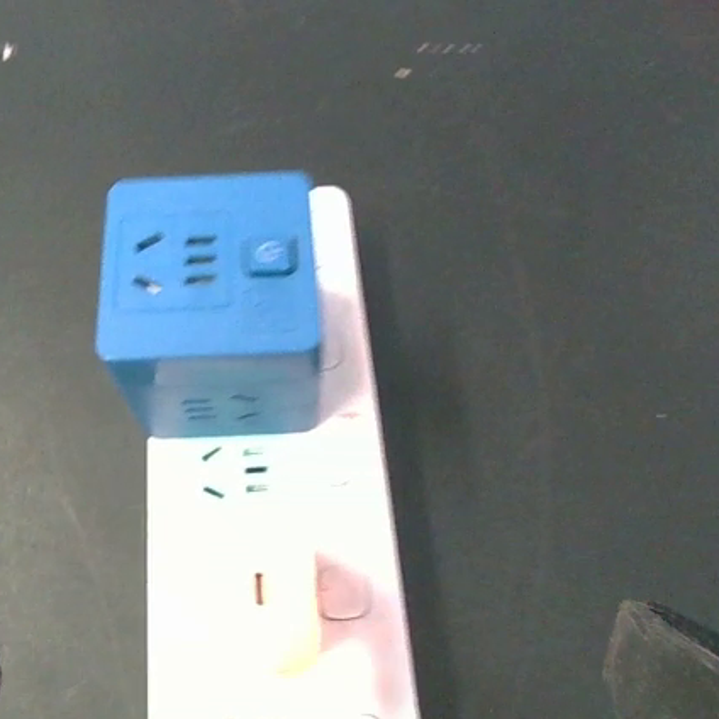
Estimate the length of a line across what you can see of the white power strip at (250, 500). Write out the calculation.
Physical size: about 7.8 cm
Opposite edges: (148, 500), (389, 500)
Size in pixels = 389 - 148 = 241 px
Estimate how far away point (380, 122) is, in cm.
31.2
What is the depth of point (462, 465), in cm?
24.8
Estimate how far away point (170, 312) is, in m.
0.174
